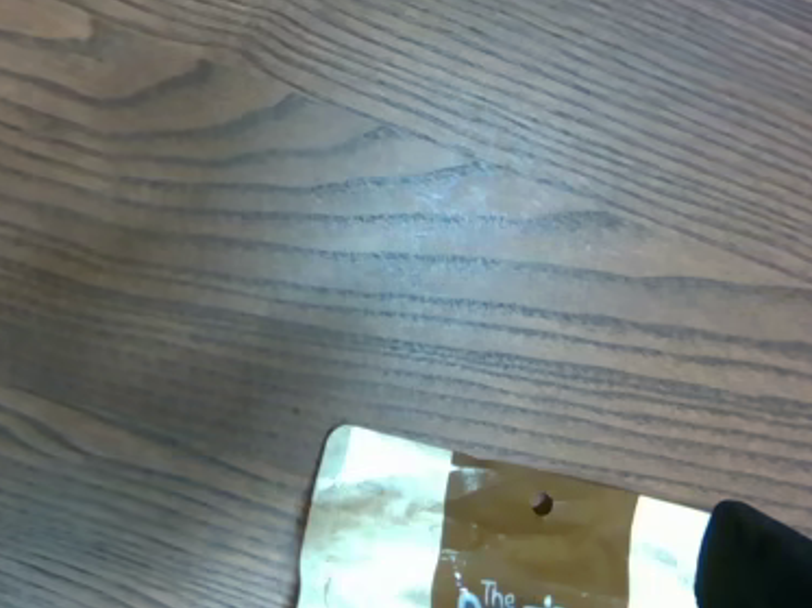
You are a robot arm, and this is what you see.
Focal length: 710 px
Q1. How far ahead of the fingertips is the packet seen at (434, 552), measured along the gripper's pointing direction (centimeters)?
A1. 11.1 cm ahead.

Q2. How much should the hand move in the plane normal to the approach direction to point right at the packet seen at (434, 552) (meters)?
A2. Move the gripper 0.042 m to the right and 0.118 m down.

